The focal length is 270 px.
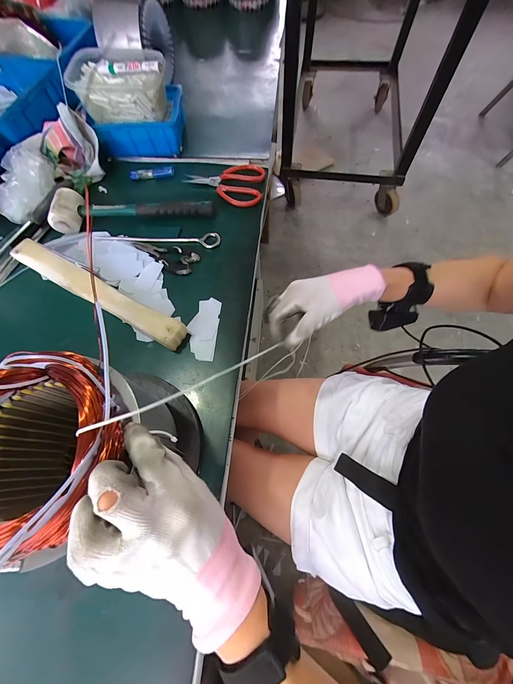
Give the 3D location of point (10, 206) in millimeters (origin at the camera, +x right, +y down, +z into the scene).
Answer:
(-417, -230, 452)

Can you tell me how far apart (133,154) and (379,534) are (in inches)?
30.95

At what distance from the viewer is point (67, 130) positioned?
46.8 cm

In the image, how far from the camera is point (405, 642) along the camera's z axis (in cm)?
39.0

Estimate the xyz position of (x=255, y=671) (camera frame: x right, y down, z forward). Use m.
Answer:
(-0.001, 0.219, 0.178)

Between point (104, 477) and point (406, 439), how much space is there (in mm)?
385

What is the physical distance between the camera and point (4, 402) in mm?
227

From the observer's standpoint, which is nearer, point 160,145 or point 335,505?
point 335,505

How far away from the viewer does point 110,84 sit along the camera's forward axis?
473 millimetres

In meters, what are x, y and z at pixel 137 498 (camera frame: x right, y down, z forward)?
(-0.070, 0.092, 0.156)

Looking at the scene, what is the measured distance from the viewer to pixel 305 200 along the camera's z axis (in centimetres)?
154.0

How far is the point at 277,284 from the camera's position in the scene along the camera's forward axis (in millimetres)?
1358

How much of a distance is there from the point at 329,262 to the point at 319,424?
163.4 centimetres

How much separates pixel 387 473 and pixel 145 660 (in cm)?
35.7

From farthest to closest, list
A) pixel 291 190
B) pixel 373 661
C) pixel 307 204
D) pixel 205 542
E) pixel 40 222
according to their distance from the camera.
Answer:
pixel 307 204 > pixel 291 190 > pixel 40 222 > pixel 373 661 > pixel 205 542

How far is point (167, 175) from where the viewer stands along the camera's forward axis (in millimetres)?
518

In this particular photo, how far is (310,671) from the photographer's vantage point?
203mm

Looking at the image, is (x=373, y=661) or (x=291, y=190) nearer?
(x=373, y=661)

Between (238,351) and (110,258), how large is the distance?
275 millimetres

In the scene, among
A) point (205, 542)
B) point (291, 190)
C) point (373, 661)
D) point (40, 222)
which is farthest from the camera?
point (291, 190)

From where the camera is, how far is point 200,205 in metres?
0.477

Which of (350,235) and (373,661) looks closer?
(373,661)

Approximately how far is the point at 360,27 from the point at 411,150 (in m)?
1.262
